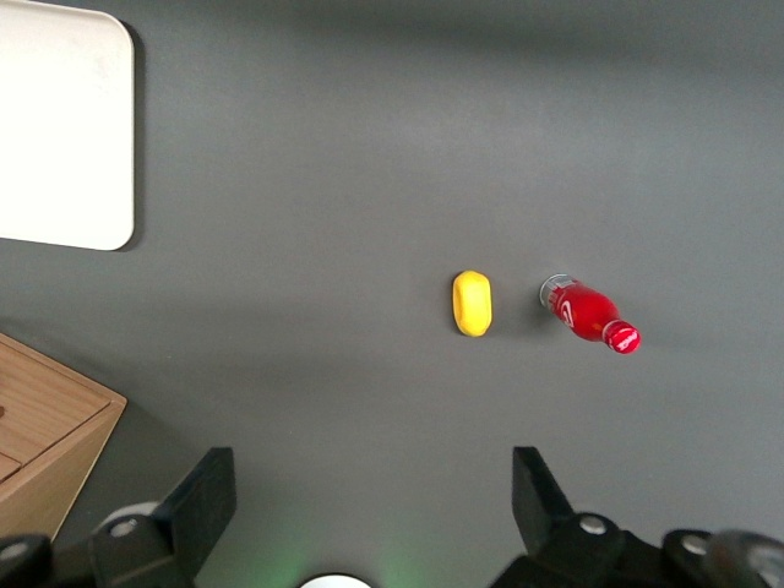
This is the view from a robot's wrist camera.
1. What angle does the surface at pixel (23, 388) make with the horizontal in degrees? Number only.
89
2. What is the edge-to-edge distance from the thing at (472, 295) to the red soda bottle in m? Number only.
0.07
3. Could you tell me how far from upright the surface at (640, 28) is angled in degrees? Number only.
90
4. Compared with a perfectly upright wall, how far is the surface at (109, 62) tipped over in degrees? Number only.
90
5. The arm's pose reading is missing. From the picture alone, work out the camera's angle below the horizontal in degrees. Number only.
77
